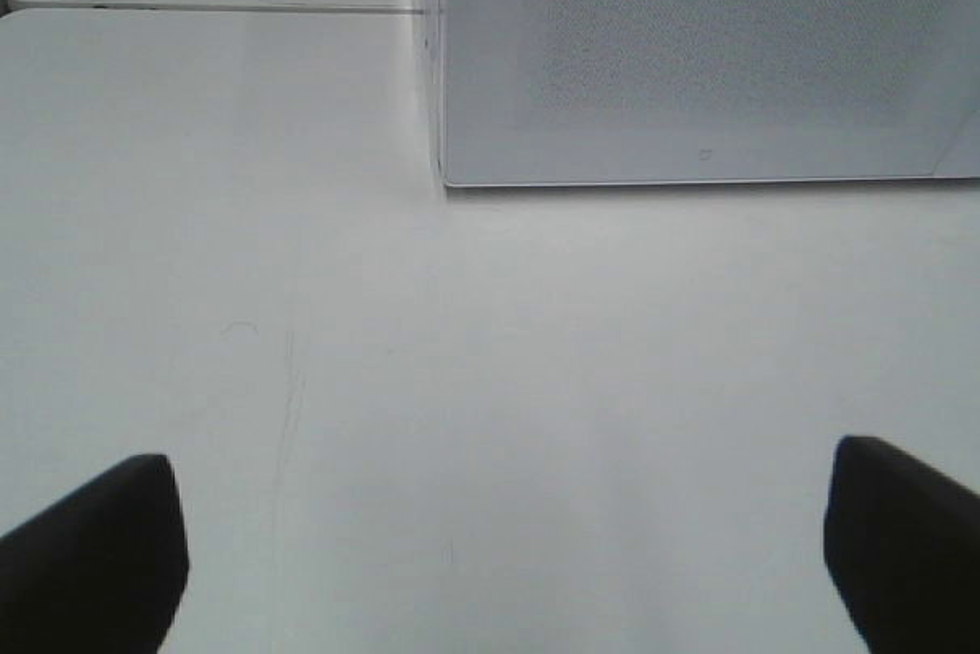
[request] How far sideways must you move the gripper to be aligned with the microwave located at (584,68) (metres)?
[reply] Right: 0.05 metres
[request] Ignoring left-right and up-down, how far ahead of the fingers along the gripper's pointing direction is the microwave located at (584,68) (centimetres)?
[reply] About 40 centimetres
